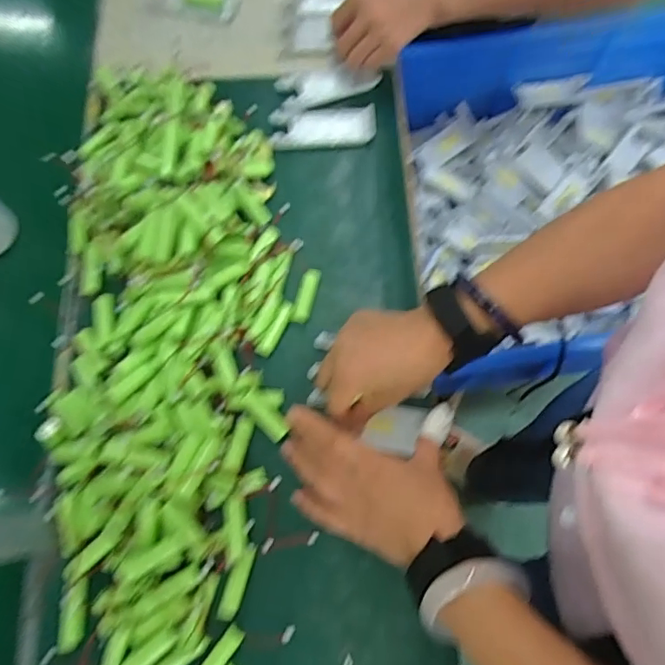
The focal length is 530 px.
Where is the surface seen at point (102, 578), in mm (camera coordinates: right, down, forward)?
(-184, 196, 419)

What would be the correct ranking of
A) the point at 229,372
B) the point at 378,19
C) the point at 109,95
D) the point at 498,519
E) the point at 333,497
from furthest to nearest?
the point at 498,519 → the point at 109,95 → the point at 378,19 → the point at 229,372 → the point at 333,497

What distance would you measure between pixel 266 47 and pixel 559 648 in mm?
630

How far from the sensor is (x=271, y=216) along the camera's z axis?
53.1cm

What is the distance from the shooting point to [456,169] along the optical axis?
758 mm

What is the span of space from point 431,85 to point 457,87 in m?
0.036

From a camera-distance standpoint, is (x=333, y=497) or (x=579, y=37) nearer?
(x=333, y=497)

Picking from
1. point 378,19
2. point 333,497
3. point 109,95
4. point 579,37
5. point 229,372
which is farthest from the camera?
point 579,37

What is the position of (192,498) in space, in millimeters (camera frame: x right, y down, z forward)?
(-111, 131, 415)

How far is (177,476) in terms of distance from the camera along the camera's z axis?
1.333 feet

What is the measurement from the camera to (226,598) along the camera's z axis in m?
0.420

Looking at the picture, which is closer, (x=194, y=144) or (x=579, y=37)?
(x=194, y=144)

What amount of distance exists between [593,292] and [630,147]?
451 mm

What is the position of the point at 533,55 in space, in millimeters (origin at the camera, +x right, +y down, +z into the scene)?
(257, -354, 671)

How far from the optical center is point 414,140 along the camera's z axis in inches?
29.50

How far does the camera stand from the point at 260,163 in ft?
1.791

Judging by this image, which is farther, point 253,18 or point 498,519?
point 498,519

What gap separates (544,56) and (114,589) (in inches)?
29.97

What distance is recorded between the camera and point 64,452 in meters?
0.438

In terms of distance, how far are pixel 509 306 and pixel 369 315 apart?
0.108 metres

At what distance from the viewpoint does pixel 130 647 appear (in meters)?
0.401

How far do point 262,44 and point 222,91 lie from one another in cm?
7.8

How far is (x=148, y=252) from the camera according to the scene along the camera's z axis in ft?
1.522
